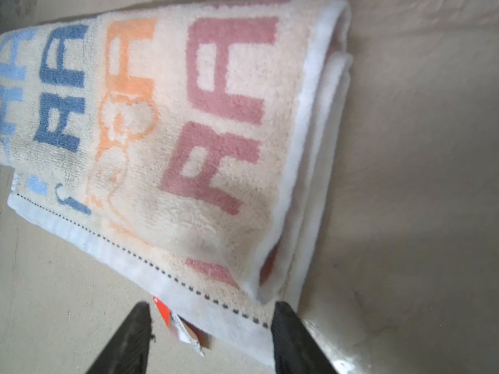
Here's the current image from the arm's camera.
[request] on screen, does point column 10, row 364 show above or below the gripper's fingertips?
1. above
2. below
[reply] 2.
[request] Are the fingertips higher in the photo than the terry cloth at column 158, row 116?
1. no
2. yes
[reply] 1.
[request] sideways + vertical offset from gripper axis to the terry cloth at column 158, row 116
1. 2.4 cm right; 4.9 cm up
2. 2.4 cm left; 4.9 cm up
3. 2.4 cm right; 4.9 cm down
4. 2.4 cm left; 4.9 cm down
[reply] 2.
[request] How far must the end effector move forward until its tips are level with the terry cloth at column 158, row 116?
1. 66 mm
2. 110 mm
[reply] 1.
